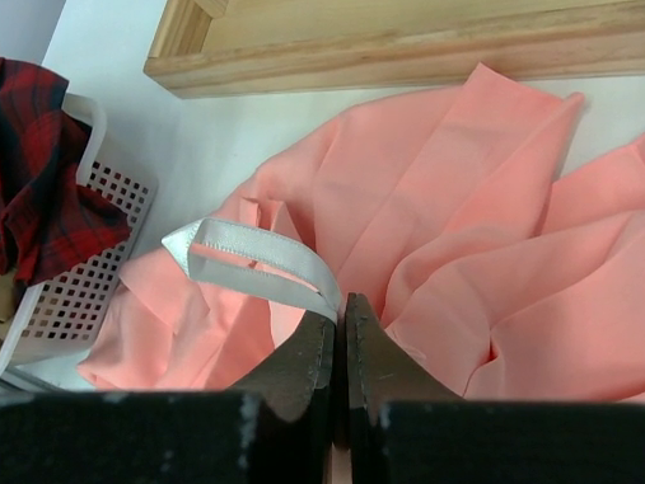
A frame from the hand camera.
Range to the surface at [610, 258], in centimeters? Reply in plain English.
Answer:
From the viewpoint of this photo, the surface at [610, 258] is 24.8 centimeters away.
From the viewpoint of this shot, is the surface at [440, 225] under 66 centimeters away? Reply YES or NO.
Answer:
YES
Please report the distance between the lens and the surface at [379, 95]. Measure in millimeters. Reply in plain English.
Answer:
The camera sees the surface at [379, 95] at a depth of 420 millimeters.
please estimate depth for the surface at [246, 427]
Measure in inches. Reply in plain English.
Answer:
Along the camera's viewing axis, the surface at [246, 427] is 1.3 inches out.
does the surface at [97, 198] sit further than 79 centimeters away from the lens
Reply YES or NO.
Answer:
NO
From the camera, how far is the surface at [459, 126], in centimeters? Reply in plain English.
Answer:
The camera sees the surface at [459, 126] at a depth of 35.9 centimeters.
